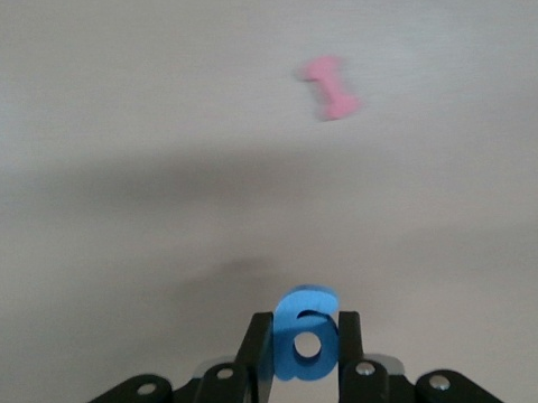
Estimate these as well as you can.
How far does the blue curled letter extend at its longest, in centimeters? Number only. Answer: 3.2
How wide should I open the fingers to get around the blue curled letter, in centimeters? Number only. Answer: 2.1
